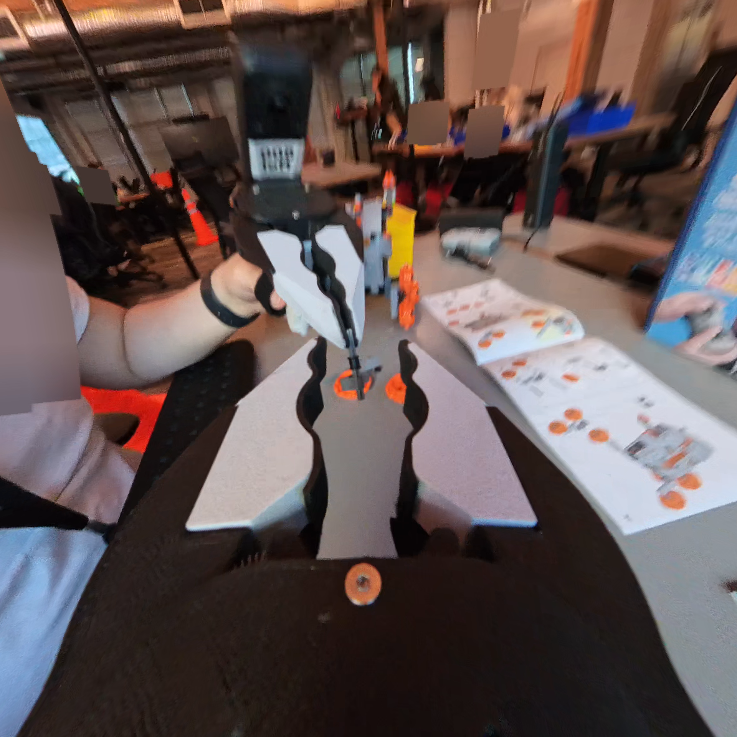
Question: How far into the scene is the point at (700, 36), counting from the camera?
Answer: About 461.1 cm.

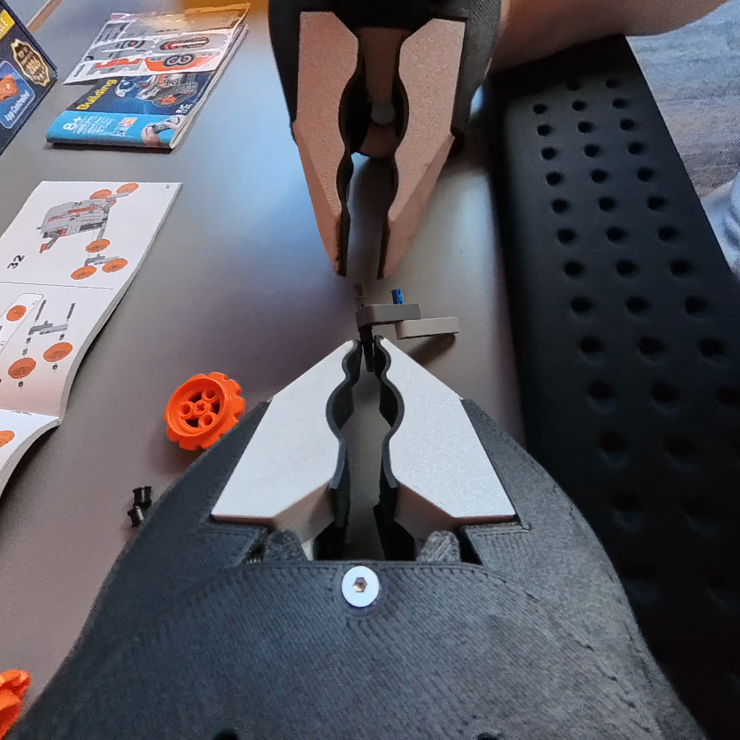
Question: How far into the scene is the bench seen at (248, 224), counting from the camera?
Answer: About 21.6 cm.

